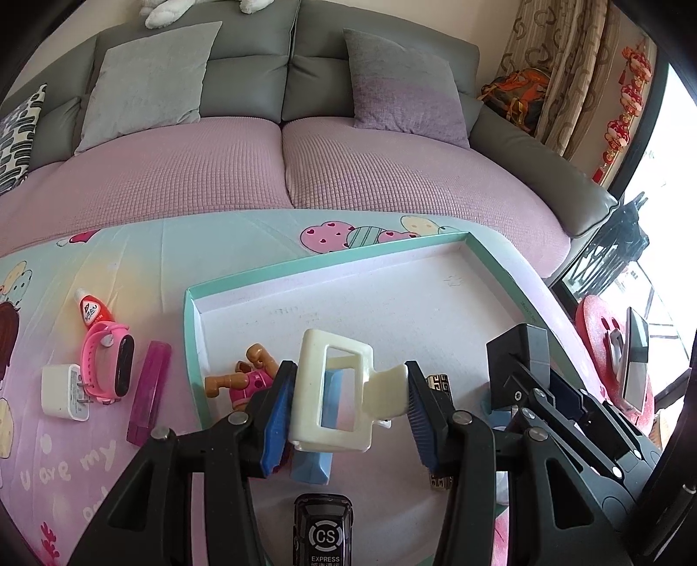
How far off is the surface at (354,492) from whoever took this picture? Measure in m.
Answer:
Close to 0.134 m.
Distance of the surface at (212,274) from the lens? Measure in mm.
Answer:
217 mm, roughly.
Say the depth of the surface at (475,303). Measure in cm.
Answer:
Depth: 24.9 cm.
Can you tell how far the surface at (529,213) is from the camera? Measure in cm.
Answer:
Its depth is about 51.6 cm.
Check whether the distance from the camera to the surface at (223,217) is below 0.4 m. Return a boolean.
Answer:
True
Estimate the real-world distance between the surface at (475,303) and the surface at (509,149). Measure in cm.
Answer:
84.7 cm
